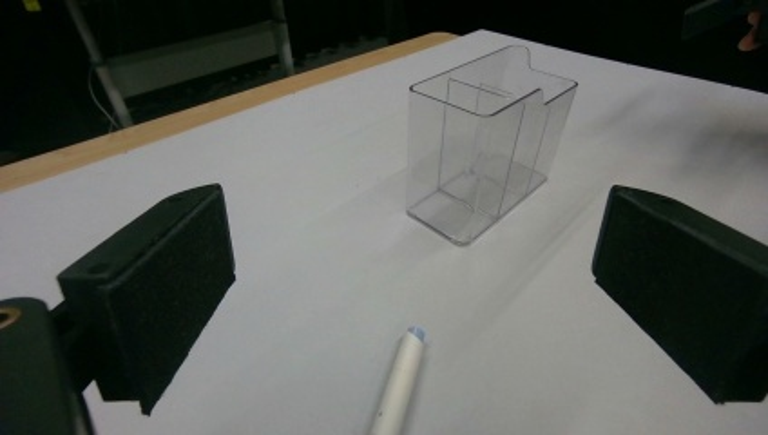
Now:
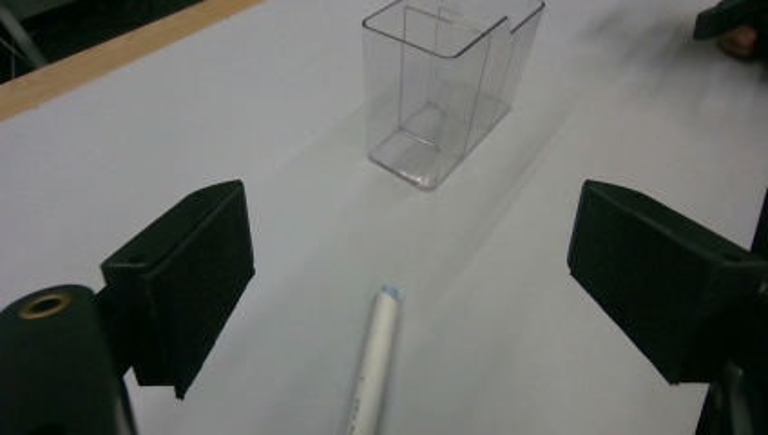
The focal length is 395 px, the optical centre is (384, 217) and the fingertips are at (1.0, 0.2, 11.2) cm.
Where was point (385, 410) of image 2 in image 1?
out of view
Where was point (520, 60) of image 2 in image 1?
[554, 134]
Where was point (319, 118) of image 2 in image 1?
[364, 177]
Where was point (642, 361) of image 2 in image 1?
out of view
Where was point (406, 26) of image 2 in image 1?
[449, 93]
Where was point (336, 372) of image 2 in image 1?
[353, 407]
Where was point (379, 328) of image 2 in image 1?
[402, 366]
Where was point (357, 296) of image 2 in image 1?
[382, 338]
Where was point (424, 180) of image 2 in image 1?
[459, 236]
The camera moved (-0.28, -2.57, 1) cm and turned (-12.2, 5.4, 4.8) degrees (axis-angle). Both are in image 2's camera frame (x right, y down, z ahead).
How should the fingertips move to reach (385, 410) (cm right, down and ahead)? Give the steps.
Same point in image 1: out of view, so can't triangulate
Estimated depth: about 19.2 cm
Right of the camera = (x - centre x) * depth / focal length = (385 - 384) * 19.2 / 395 = 0.0 cm
Down from the camera = (y - centre y) * depth / focal length = (410 - 217) * 19.2 / 395 = 9.4 cm
Offset = (right, down, depth) - fingertips = (0.0, 9.4, 19.2) - (1.0, 0.2, 11.2) = (-1.0, 9.2, 8.0) cm
Would the fingertips close on that exact spot? no
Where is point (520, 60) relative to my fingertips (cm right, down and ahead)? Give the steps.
Same point in image 1: (554, 134)
Lens distortion: small
Without the rotation = (554, 134) rotated by (12.2, -5.4, -4.8) degrees = (511, 32)
Shift in y = 32 - 60 = -28 px
Pixels from centre = 32 - 217 = -185 px
Depth = (focal length * move down - pixels from centre * move ahead) / shift = (395 * (-2.57) - (-185) * 1) / (-28) = (-1015.15 - (-185)) / (-28) = -830.15 / (-28) = 29.6 cm
Right of the camera: about 10.3 cm
Down from the camera: about -11.9 cm
Offset = (right, down, depth) - fingertips = (10.3, -11.9, 29.6) - (1.0, 0.2, 11.2) = (9.3, -12.1, 18.4) cm
Would the fingertips close on that exact spot? no
